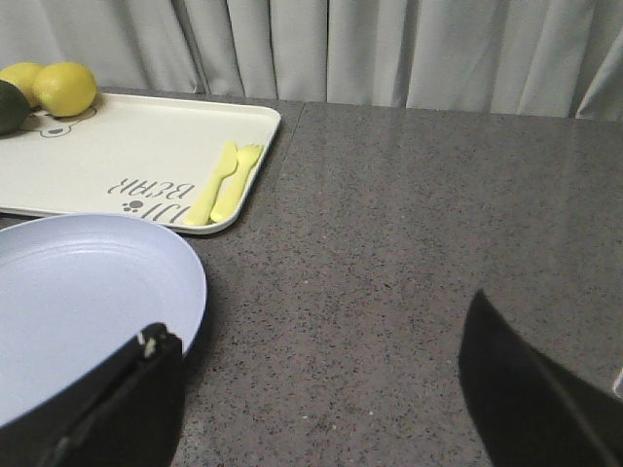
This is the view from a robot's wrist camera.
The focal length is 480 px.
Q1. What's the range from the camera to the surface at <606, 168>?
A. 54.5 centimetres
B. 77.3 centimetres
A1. A

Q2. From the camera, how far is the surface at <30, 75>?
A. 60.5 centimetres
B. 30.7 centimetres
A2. A

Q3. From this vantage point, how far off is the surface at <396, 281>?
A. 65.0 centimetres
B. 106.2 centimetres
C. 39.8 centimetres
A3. C

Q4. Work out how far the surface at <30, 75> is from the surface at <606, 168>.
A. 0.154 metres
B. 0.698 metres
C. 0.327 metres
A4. B

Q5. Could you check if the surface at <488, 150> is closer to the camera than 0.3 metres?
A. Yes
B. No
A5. B

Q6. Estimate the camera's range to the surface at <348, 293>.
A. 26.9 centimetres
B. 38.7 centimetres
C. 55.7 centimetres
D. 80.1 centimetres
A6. B

